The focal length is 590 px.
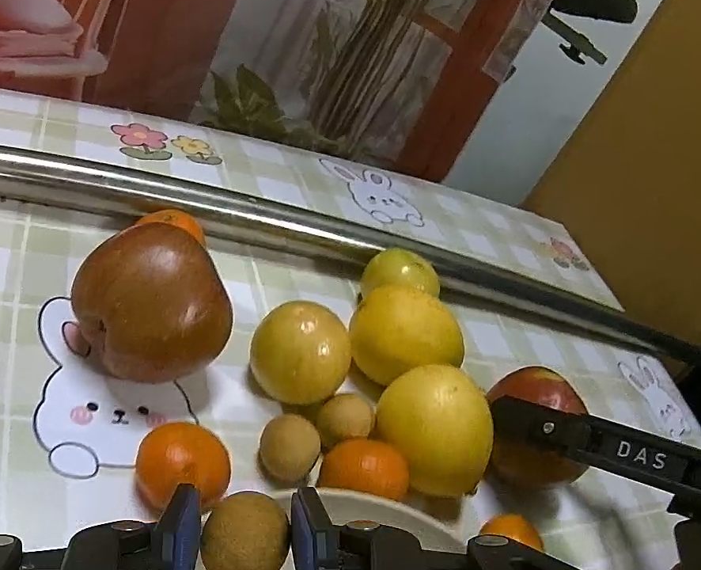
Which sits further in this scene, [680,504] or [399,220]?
[399,220]

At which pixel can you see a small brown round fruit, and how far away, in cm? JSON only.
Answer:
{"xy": [246, 550], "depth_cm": 13.0}

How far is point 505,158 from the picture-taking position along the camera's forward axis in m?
1.25

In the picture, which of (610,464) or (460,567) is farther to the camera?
(610,464)

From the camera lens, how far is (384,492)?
9.17 inches

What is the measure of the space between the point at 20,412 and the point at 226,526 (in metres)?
0.12

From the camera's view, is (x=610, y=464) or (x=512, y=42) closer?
(x=610, y=464)

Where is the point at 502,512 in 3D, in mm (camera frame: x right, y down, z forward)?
(86, 118, 296)

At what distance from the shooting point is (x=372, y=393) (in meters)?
0.31

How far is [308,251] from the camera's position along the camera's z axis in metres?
0.36

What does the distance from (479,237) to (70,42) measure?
45.1 centimetres

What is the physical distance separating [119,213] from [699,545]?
1.127 feet

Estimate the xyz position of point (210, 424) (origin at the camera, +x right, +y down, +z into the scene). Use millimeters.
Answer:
(-60, 60, 246)

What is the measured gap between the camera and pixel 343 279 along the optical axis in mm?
381

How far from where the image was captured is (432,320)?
0.986ft

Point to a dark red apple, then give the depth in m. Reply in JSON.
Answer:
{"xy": [153, 303], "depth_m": 0.215}

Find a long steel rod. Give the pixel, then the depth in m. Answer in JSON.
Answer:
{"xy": [111, 192], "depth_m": 0.300}

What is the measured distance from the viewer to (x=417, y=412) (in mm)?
255

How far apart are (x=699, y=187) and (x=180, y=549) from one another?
0.71 meters

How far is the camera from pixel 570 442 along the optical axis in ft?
0.77

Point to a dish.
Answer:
(400, 511)
